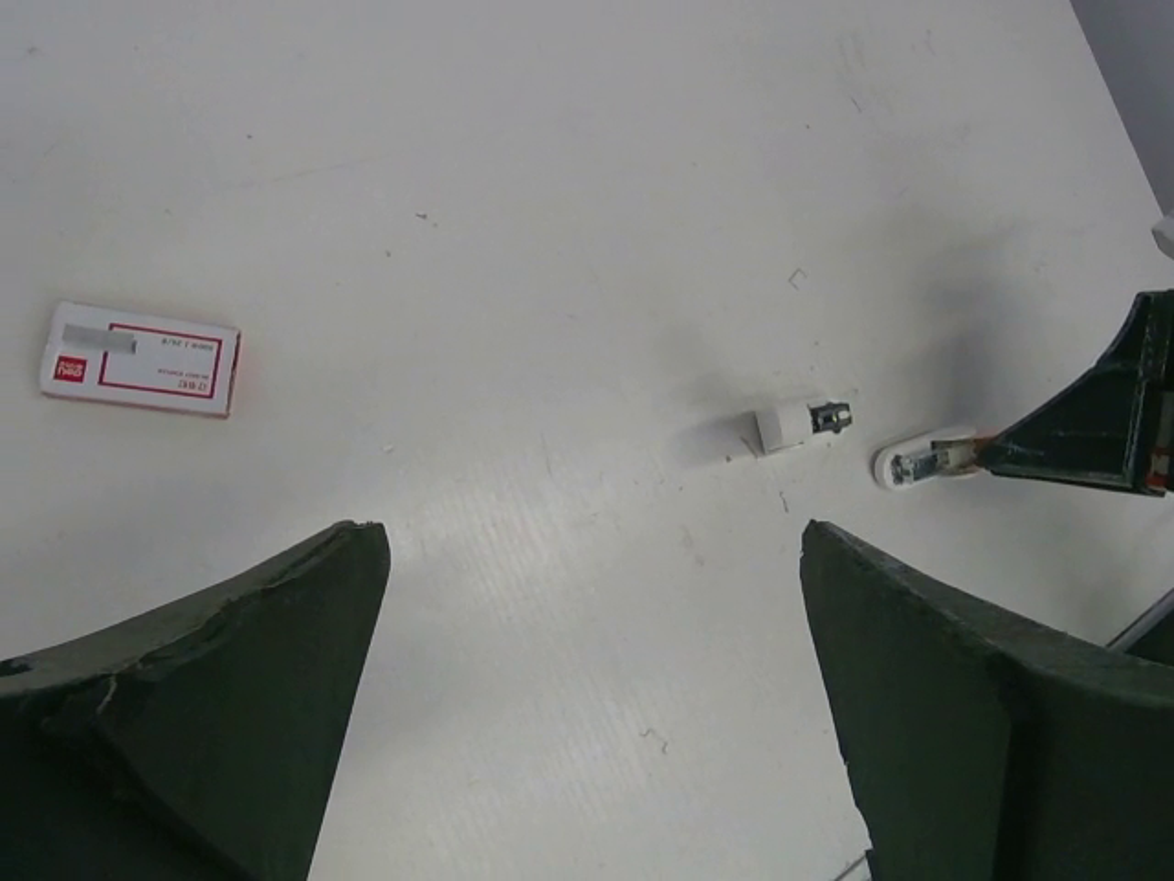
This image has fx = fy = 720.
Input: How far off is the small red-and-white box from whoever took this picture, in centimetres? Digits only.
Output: 29.1
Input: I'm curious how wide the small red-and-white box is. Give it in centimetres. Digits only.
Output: 3.8
